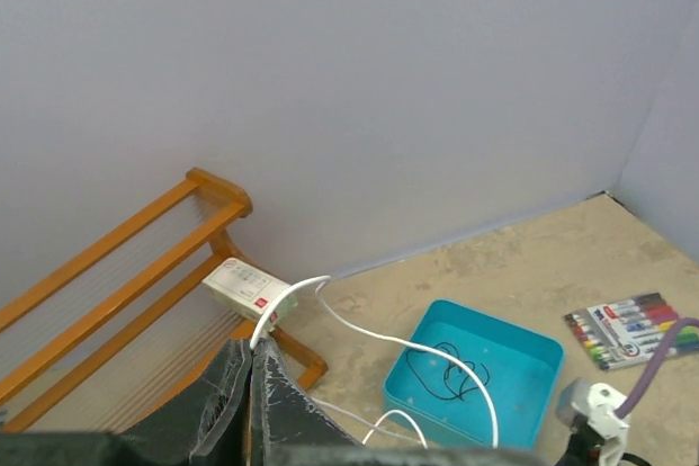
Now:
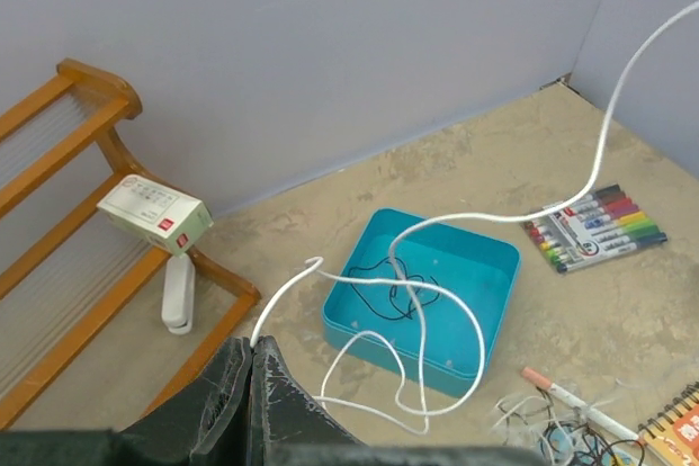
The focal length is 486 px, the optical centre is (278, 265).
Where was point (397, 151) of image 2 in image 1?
[453, 247]
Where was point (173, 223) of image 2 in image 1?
[267, 302]
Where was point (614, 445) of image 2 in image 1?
out of view
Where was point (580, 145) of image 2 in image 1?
[623, 253]
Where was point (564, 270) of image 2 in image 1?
[606, 368]
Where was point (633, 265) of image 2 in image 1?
[673, 368]
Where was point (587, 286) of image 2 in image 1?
[628, 384]
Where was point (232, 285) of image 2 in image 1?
[303, 356]
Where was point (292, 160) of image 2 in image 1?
[359, 250]
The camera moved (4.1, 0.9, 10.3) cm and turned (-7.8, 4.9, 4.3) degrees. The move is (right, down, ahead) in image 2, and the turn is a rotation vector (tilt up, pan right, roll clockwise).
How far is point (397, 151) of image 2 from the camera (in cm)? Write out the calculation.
Same point in image 1: (453, 247)
Lens distortion: small
Without the rotation = (453, 247) rotated by (7.8, -4.9, -4.3) degrees = (405, 170)
Shift in y = 170 − 151 = 19 px
Pixels from centre = 170 − 265 = -95 px
Depth = (focal length × move down − pixels from centre × move ahead) / shift = (486 × 0.9 − (-95) × 10.3) / 19 = (437.4 − (-978.5)) / 19 = 1415.9 / 19 = 74.5 cm
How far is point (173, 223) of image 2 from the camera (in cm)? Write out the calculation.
Same point in image 1: (267, 302)
Lens distortion: small
Without the rotation = (267, 302) rotated by (7.8, -4.9, -4.3) degrees = (226, 238)
Shift in x = 226 − 173 = 53 px
Pixels from centre = 226 − 278 = -52 px
Depth = (focal length × move right − pixels from centre × move ahead) / shift = (486 × 4.1 − (-52) × 10.3) / 53 = (1992.6 − (-535.6)) / 53 = 2528.2 / 53 = 47.7 cm
